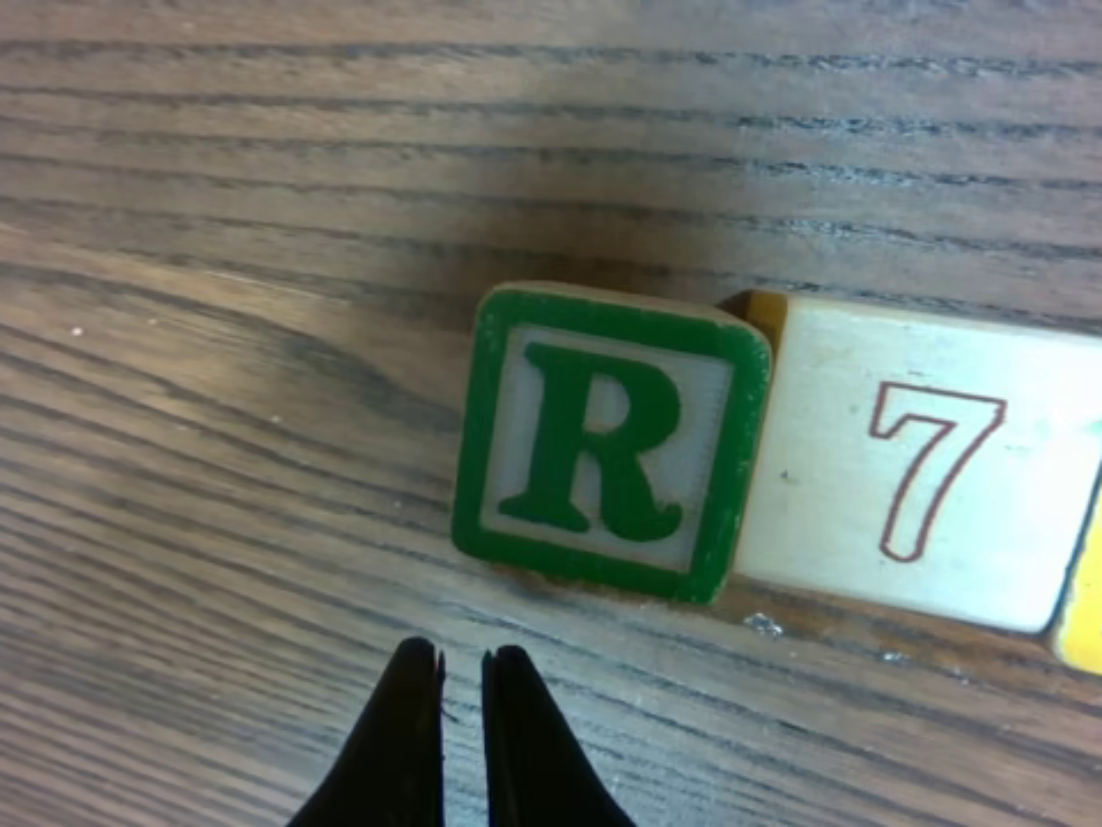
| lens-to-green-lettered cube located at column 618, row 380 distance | 7.6 centimetres |
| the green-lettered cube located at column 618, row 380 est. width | 3.0 centimetres |
